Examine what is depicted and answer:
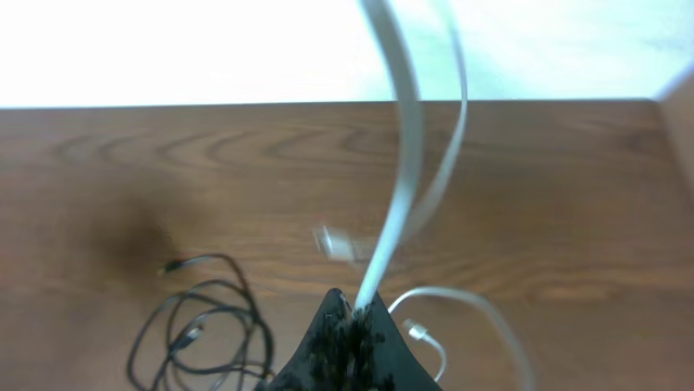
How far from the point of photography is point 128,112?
0.676 m

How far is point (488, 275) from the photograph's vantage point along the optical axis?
1.699ft

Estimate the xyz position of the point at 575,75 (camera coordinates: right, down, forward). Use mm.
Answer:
(388, -198, 584)

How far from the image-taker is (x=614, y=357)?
0.465 meters

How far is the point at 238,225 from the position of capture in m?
0.570

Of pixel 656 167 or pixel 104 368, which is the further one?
pixel 656 167

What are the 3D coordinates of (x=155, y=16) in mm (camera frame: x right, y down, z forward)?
(-267, -251, 496)

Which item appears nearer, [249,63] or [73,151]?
[249,63]

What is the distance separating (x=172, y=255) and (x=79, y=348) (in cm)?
17.6

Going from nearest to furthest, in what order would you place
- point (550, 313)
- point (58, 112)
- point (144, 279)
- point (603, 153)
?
1. point (550, 313)
2. point (144, 279)
3. point (603, 153)
4. point (58, 112)

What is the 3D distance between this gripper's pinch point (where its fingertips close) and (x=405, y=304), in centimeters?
44.0

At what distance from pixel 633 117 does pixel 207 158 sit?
75.5 cm

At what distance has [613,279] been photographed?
50.6 centimetres

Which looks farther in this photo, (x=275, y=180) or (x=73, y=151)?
(x=73, y=151)

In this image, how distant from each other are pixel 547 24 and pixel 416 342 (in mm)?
485

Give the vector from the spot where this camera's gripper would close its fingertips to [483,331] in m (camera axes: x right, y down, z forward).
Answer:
(0.194, 0.157, 0.392)

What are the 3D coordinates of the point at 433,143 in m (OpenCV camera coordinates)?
(0.156, -0.087, 0.613)

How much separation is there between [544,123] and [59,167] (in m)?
0.875

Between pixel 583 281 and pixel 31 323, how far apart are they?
81.8 centimetres

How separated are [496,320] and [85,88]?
0.786 m

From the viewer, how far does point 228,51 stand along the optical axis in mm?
549

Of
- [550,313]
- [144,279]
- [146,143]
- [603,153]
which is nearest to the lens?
[550,313]

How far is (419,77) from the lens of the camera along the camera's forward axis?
594 mm

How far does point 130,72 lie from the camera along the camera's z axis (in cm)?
59.2

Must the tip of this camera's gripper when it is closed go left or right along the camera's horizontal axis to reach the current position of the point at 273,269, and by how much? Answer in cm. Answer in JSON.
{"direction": "left", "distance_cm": 10.6}

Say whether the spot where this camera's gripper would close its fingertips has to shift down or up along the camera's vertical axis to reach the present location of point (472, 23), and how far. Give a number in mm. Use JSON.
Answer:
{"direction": "up", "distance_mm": 277}

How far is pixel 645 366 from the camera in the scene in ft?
1.506
